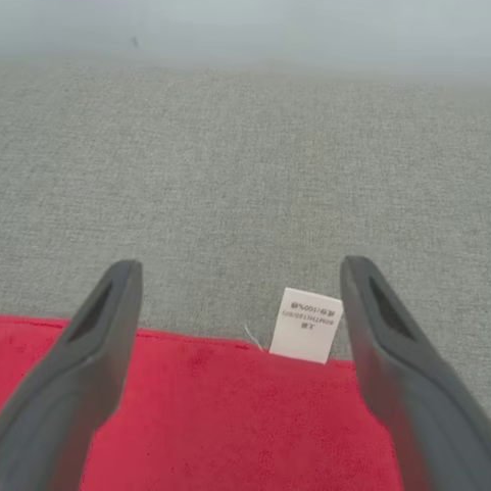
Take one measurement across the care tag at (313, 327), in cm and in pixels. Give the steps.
Real span ≈ 2.8 cm
Edge pixels: (276, 318), (335, 333)
Apparent span = sqrt((335 - 276)^2 + (333 - 318)^2) = 61 px
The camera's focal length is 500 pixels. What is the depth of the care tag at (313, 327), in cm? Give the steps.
Depth = focal length * real span / apparent span = 500 * 2.8 / 61 = 23.0 cm
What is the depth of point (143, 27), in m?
0.479
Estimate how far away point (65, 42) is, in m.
0.502
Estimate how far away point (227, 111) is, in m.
0.315
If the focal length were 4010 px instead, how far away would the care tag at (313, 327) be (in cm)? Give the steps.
Depth = focal length * real span / apparent span = 4010 * 2.8 / 61 = 184.1 cm
